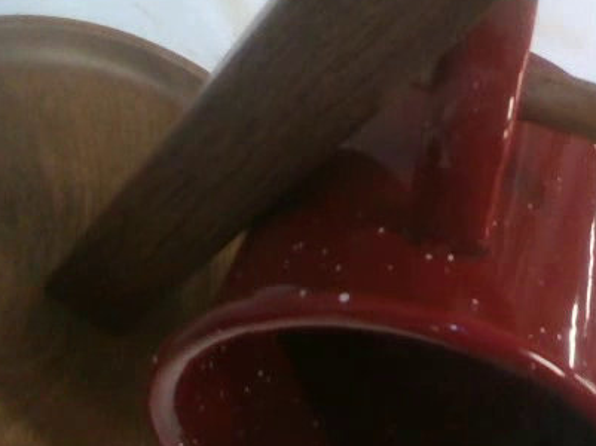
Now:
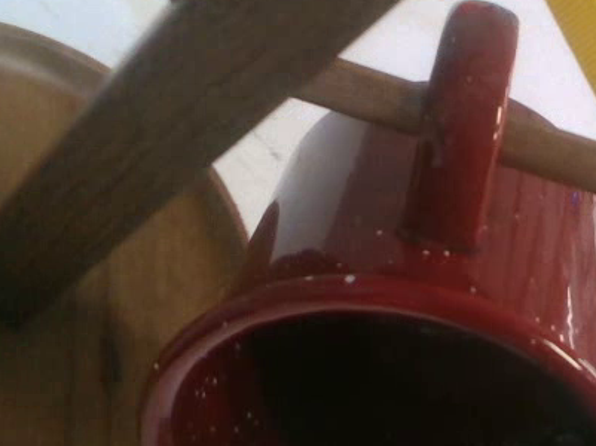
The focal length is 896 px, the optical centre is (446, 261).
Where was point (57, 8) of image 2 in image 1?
[155, 11]
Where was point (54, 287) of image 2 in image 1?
[159, 294]
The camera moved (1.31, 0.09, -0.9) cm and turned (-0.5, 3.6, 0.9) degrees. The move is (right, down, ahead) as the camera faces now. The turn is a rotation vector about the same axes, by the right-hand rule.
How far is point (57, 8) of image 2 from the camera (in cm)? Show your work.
Same point in image 1: (155, 11)
Lens distortion: small
With the camera's turn undone = (155, 11) rotated by (0.5, -3.6, -0.9) degrees = (86, 2)
Shift in x = 86 - 57 = 29 px
Pixels from centre = 86 - 446 = -360 px
Depth = (focal length * move right - pixels from centre * move ahead) / shift = (896 * 1.31 - (-360) * (-0.9)) / 29 = (1173.76 - 324) / 29 = 849.76 / 29 = 29.3 cm
